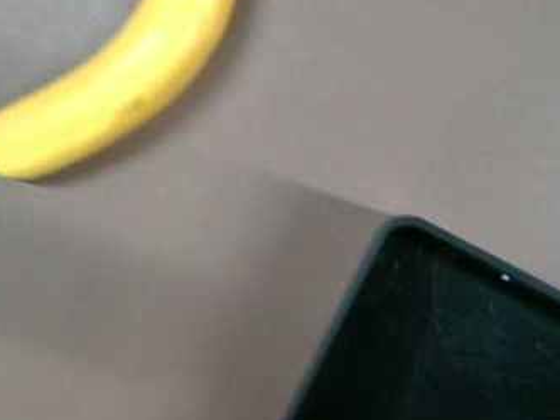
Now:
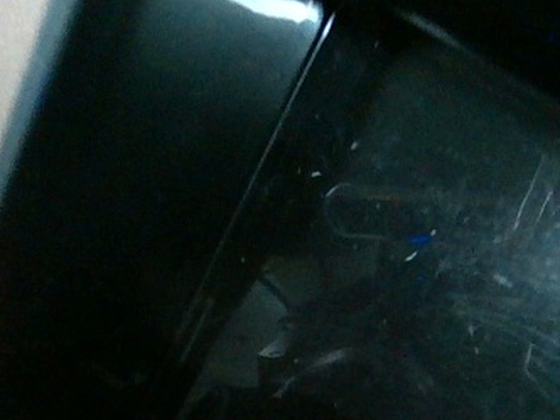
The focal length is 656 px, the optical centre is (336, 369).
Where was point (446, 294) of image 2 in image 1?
[444, 356]
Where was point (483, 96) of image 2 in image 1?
[458, 266]
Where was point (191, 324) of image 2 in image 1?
[316, 376]
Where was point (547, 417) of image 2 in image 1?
[494, 410]
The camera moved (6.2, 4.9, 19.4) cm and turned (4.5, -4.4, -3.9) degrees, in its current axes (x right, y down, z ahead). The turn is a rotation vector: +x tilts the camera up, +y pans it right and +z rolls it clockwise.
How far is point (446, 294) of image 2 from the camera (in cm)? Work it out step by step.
Same point in image 1: (444, 356)
Lens distortion: small
Without the rotation = (444, 356) rotated by (-4.5, 4.4, 3.9) degrees = (496, 417)
Disparity in y = 417 − 294 = 123 px
Pixels from centre = 417 − 369 = 48 px
Depth = (focal length × move down − pixels from centre × move ahead) ÷ disparity = (656 × 4.9 − 48 × 19.4) ÷ 123 = (3214.4 − 931.2) ÷ 123 = 2283.2 ÷ 123 = 18.6 cm
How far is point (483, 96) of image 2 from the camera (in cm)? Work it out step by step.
Same point in image 1: (458, 266)
Lens distortion: small
Without the rotation = (458, 266) rotated by (-4.5, 4.4, 3.9) degrees = (515, 327)
Disparity in y = 327 − 96 = 231 px
Pixels from centre = 327 − 369 = -42 px
Depth = (focal length × move down − pixels from centre × move ahead) ÷ disparity = (656 × 4.9 − (-42) × 19.4) ÷ 231 = (3214.4 − (-814.8)) ÷ 231 = 4029.2 ÷ 231 = 17.4 cm
